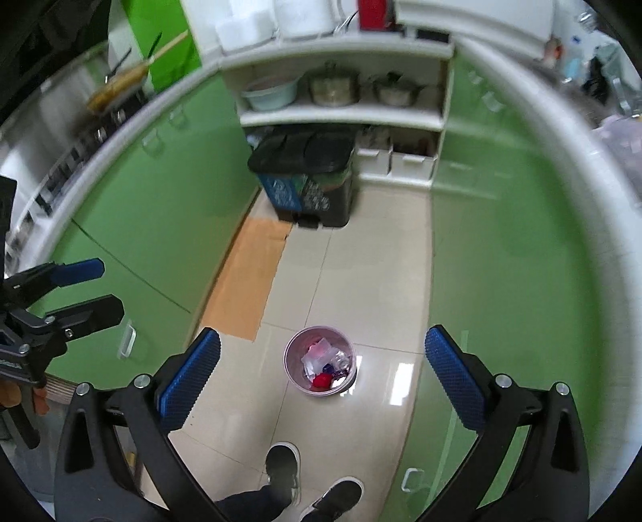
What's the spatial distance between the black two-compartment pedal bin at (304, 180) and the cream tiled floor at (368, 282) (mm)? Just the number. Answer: 475
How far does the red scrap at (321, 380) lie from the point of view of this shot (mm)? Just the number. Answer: 767
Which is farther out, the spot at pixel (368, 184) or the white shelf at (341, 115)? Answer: spot at pixel (368, 184)
